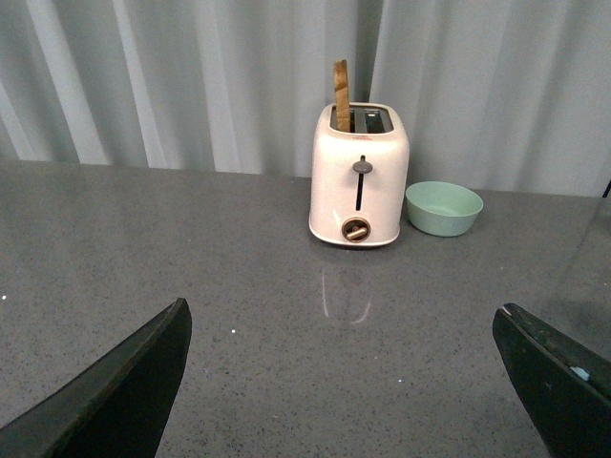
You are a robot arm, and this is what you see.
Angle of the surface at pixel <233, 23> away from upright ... 3 deg
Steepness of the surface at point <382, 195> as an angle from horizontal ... 90 deg
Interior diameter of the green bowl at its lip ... 4.8 inches
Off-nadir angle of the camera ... 59 deg
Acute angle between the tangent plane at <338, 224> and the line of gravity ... 3 deg
